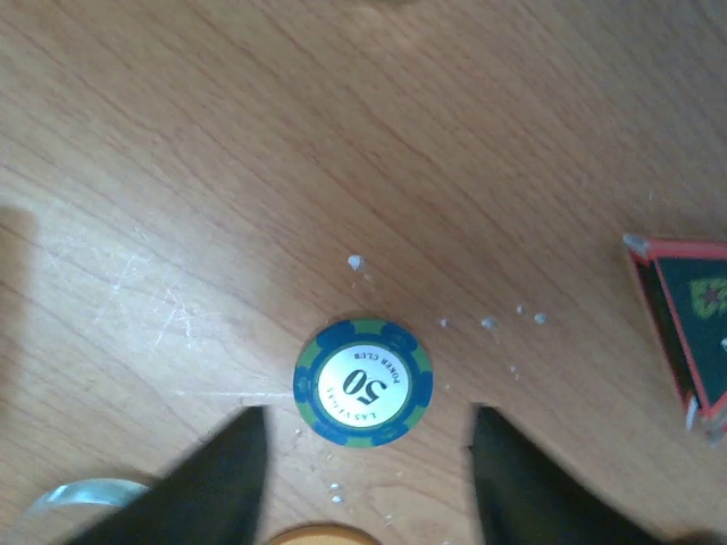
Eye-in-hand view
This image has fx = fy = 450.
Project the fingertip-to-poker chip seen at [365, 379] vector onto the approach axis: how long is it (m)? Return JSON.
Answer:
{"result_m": 0.029}
